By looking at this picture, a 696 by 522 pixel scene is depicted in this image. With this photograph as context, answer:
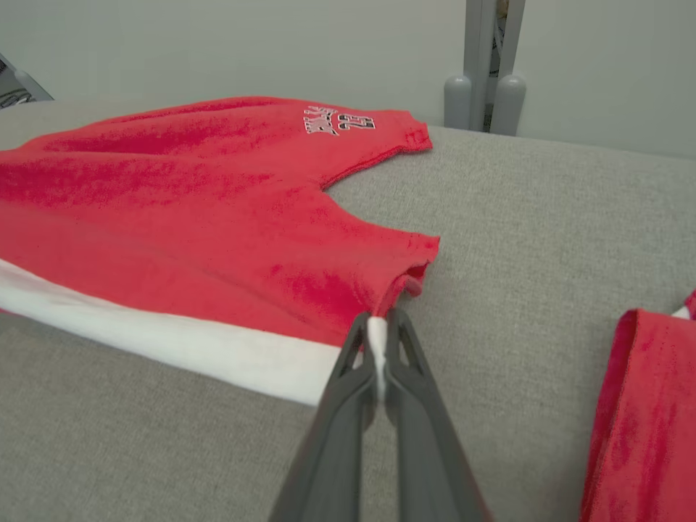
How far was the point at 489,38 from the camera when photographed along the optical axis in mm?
459

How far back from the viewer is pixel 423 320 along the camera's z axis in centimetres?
19.4

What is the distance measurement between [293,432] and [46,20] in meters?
0.900

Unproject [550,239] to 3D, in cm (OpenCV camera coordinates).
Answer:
(12.3, -1.3, 21.1)

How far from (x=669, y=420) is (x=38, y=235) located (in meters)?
0.339

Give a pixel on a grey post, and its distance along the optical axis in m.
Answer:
(484,65), 0.488 m

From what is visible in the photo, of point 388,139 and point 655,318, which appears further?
point 388,139

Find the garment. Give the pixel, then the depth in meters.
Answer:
(150, 196), 0.250 meters

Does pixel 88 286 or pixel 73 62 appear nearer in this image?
pixel 88 286

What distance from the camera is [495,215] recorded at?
0.229 m

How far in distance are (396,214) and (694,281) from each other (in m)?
0.177

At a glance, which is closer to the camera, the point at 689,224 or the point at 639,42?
the point at 689,224

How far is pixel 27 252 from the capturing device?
0.224 m

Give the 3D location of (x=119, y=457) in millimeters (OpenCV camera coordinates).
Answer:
(-123, 105, 189)

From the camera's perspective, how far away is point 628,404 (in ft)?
0.423

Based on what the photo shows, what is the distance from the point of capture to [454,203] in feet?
0.790

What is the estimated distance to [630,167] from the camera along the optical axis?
0.791 ft

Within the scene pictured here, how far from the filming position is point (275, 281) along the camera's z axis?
0.629 ft

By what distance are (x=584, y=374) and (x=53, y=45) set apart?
1.017 meters
